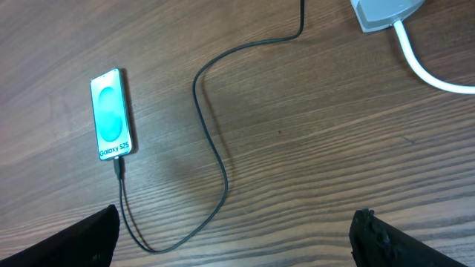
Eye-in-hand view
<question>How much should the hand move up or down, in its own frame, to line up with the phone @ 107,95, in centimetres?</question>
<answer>3.8 centimetres down.</answer>
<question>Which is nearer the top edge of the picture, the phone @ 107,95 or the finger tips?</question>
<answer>The phone @ 107,95.</answer>
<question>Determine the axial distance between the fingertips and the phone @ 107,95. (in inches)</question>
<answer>Roughly 12.5 inches.</answer>
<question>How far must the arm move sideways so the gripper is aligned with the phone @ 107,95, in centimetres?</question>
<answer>21.5 centimetres to the left.</answer>
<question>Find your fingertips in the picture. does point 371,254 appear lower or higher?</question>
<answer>Lower.</answer>
